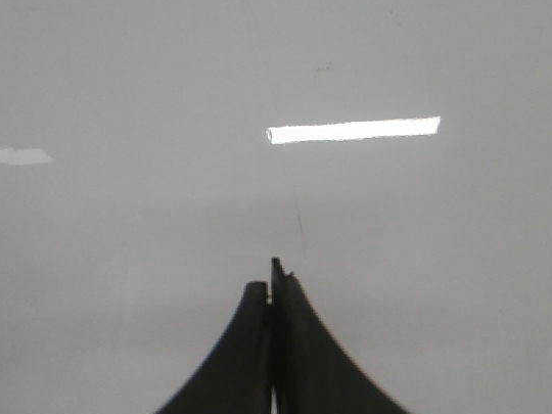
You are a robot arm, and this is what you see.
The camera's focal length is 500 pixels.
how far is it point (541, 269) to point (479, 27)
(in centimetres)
15.0 centimetres

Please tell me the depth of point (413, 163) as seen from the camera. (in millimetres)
310 millimetres

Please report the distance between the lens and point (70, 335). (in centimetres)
34.1 centimetres

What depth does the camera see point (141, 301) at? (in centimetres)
33.5 centimetres

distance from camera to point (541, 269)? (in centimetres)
31.2 centimetres

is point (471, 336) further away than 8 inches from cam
yes

